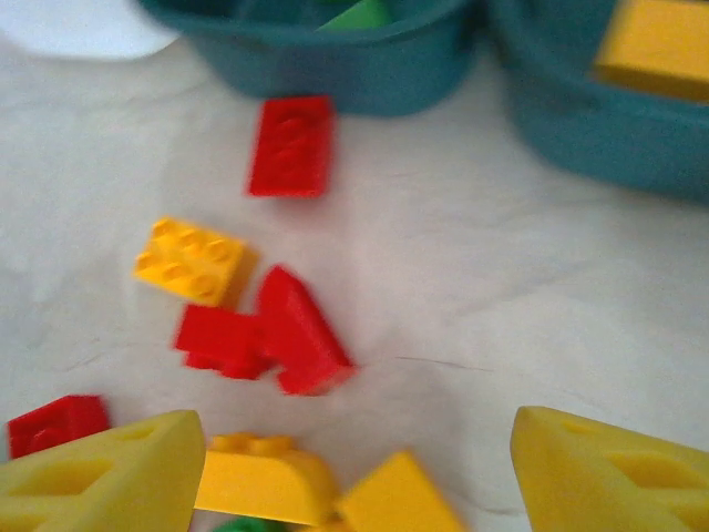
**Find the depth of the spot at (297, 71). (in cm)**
18.1

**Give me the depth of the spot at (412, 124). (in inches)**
8.2

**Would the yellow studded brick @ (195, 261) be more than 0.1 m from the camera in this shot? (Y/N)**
Y

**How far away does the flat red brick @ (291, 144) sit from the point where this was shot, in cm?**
19.4

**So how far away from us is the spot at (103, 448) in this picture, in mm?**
73

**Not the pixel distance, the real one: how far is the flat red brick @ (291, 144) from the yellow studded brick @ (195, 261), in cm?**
6.7

